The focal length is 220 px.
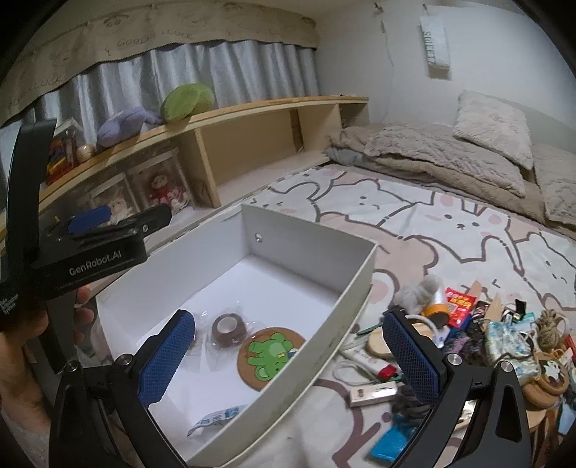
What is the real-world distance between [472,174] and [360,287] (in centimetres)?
69.7

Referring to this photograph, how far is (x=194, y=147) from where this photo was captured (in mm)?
533

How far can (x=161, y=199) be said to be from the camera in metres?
0.597

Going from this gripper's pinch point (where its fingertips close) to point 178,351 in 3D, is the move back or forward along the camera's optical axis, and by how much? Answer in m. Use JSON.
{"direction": "back", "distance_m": 0.042}

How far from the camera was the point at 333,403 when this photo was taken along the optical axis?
0.214 metres

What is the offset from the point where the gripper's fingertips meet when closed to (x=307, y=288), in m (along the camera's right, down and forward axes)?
(0.029, 0.032, 0.243)

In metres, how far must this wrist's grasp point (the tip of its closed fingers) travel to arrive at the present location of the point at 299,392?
0.130

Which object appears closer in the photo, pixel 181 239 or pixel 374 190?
pixel 181 239

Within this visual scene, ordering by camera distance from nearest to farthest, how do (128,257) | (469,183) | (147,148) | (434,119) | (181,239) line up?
(128,257), (181,239), (147,148), (469,183), (434,119)

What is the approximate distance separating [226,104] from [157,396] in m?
1.057

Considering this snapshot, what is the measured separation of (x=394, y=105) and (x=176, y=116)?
1.110 m

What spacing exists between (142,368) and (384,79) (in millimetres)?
1405

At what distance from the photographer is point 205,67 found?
0.671 metres

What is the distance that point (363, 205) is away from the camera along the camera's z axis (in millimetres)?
605

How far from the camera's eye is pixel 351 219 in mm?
555

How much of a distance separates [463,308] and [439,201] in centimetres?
42.8

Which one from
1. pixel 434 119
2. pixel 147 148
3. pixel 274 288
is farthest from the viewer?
pixel 434 119

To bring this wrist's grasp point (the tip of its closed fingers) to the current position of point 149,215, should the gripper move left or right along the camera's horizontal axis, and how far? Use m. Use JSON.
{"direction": "left", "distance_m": 0.104}

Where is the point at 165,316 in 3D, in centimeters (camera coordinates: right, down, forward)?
(-22.0, 12.1, 33.5)

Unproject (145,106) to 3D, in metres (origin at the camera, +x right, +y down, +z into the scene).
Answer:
(-0.543, -0.533, 0.576)

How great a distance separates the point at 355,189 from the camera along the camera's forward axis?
27.15 inches

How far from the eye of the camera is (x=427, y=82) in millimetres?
735

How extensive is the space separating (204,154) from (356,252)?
0.489 metres

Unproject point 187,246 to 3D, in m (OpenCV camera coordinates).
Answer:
(-0.169, -0.004, 0.340)

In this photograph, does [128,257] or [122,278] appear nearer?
[128,257]

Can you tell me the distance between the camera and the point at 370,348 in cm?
24.9
